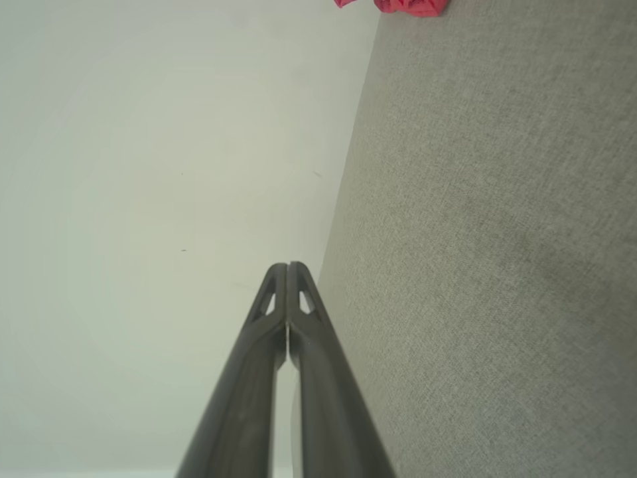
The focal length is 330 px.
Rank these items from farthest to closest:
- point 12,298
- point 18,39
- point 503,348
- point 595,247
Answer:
point 12,298
point 18,39
point 503,348
point 595,247

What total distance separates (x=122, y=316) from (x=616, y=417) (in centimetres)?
73.4

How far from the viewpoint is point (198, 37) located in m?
0.507

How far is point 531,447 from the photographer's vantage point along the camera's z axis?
139 millimetres

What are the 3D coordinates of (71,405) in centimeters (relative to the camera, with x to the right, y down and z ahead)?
(-58.3, 39.2, 70.1)

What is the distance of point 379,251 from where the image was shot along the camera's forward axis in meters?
0.309

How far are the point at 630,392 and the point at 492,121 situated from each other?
14.4 cm

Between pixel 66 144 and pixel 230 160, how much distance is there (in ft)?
0.899

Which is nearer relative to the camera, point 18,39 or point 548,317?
point 548,317

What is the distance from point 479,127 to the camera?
0.659ft

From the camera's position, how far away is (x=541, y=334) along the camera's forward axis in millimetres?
143

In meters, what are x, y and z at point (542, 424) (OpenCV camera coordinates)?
(0.096, 0.079, 0.136)

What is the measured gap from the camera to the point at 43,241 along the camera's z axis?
1.835ft

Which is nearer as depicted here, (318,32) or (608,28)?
(608,28)

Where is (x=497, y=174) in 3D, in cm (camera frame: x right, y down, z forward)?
(9.5, -3.4, 18.2)

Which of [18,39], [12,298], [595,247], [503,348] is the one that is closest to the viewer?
[595,247]

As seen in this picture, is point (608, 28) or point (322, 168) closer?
point (608, 28)

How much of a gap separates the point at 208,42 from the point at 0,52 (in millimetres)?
311

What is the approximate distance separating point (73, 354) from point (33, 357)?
0.277 feet

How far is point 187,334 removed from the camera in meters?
0.688

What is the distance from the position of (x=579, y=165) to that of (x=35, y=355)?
0.919 meters

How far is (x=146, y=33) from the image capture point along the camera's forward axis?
497 millimetres

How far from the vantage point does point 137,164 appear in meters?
0.571
